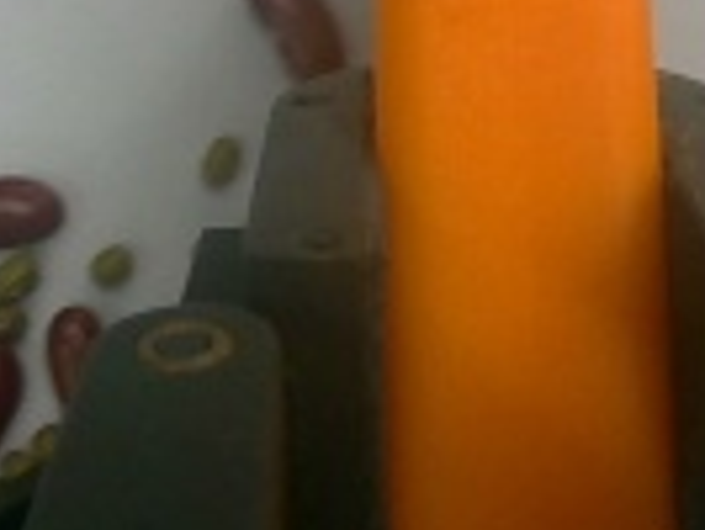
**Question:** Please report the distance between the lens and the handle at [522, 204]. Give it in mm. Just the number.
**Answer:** 72

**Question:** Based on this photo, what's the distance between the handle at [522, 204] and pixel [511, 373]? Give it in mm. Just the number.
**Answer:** 11

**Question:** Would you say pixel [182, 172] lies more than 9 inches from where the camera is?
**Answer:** no

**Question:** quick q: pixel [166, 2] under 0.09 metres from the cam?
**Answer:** no

